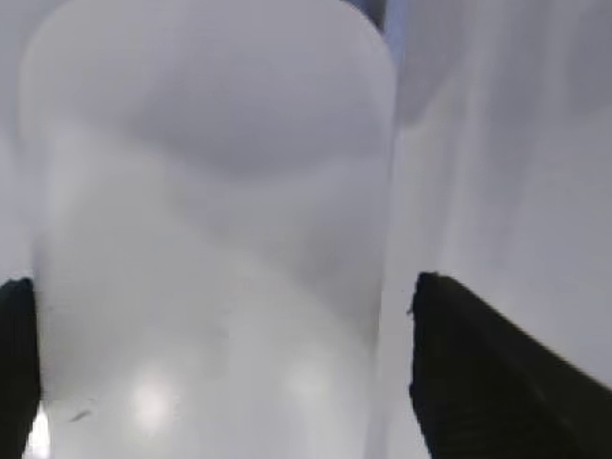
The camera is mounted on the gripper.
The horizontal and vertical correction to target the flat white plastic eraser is 0 centimetres left and 1 centimetre up.
